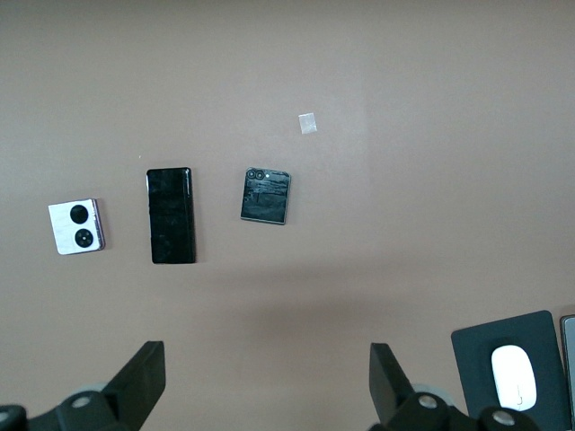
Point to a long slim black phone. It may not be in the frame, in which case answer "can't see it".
(171, 214)
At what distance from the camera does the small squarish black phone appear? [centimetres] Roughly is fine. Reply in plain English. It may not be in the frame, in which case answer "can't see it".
That's 55 centimetres.
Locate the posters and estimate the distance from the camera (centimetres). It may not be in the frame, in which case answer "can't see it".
can't see it
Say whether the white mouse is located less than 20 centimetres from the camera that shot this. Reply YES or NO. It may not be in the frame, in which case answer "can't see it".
NO
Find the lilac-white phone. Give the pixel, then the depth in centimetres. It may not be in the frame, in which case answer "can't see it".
(76, 227), 57 centimetres
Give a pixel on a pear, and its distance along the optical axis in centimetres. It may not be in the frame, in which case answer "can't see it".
can't see it
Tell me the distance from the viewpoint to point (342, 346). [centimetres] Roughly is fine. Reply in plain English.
Approximately 58 centimetres.
